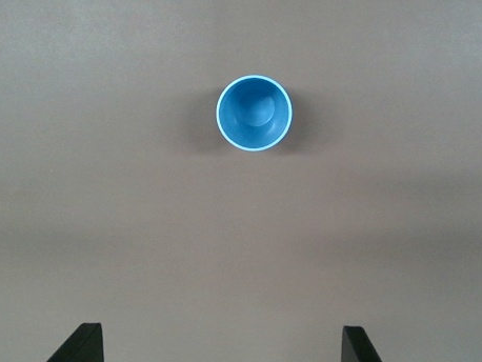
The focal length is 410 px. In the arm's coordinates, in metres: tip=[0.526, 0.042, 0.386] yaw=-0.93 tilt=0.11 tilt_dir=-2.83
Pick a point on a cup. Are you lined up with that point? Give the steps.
Cup: at (254, 114)
Going straight down, the gripper lands at: (252, 166)
Error right in the picture ≈ 0.003 m
Error up in the picture ≈ 0.070 m
Picture right, in the arm's axes = (cos(yaw), sin(yaw)) = (cos(-0.93), sin(-0.93)) = (0.598, -0.802)
Picture up, in the arm's axes = (-sin(yaw), cos(yaw)) = (0.802, 0.598)
Move = error right × picture right + error up × picture up = 0.003 × (0.598, -0.802) + 0.070 × (0.802, 0.598) = (0.058, 0.039) m
Target = tip + move = (0.526, 0.042) + (0.058, 0.039) = (0.584, 0.081) m
Distance to move = √(0.058² + 0.039²) = 0.070 m
Lined up (within 0.02 m)? 0.070 ≥ 0.02, so no
